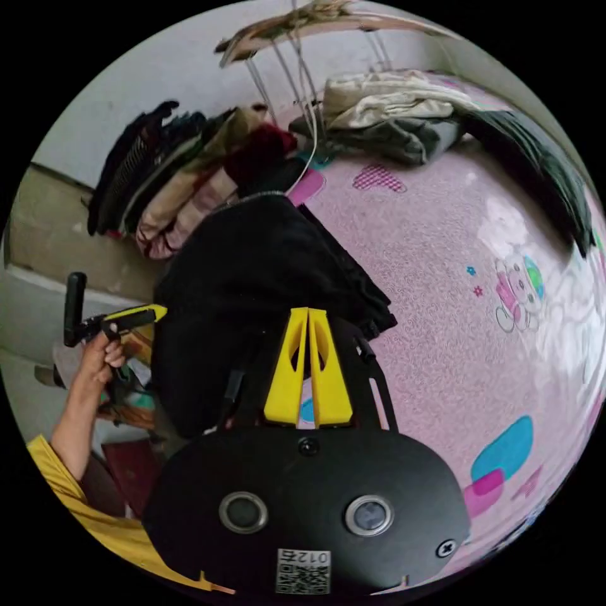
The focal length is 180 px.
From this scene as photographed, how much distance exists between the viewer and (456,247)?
210 mm

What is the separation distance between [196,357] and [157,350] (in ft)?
0.36

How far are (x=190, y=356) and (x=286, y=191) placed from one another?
390 millimetres

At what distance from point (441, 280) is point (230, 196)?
1.891 feet

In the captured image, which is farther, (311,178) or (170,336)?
(311,178)

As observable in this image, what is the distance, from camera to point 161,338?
9.44 inches

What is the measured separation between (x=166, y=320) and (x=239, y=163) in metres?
0.46

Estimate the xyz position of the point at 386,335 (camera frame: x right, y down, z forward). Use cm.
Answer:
(11.5, 3.8, 23.3)

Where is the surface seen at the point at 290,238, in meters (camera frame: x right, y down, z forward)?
(-0.020, -0.090, 0.215)

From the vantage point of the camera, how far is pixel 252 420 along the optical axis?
0.06 m

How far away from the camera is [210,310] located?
0.709 feet

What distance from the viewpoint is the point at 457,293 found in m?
0.20

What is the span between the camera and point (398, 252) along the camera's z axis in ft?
0.82

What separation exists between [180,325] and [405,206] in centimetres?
42.8

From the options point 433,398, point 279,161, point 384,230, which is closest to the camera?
point 433,398

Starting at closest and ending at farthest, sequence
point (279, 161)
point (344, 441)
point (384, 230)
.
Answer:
point (344, 441), point (384, 230), point (279, 161)

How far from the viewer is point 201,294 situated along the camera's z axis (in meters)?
0.22

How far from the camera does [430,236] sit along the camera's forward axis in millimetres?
231

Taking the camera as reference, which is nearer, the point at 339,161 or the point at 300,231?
the point at 300,231

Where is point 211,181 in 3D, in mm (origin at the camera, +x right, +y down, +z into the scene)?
(-279, -379, 402)

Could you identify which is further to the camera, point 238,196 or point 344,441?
point 238,196

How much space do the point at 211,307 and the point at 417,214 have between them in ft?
1.18

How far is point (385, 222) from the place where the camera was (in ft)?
0.87
